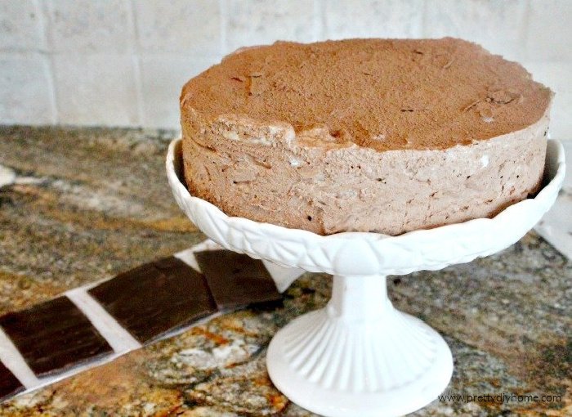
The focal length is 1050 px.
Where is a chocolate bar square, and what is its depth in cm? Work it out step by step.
Pixel: (155, 298)
Endpoints: (98, 301), (209, 294)
Span in pixels = √((209 - 98)² + (301 - 294)²) = 111 px
True span ≈ 8.2 cm
Depth = focal length · true span / span in pixels = 1050 · 8.2 / 111 = 77.6 cm
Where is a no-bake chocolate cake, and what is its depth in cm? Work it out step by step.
Pixel: (364, 133)
Endpoints: (184, 136), (547, 130)
Span in pixels = √((547 - 184)² + (136 - 130)²) = 363 px
True span ≈ 20.8 cm
Depth = focal length · true span / span in pixels = 1050 · 20.8 / 363 = 60.2 cm
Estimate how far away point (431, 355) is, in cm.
70.2
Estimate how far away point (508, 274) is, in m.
0.81
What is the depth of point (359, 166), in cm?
57.9
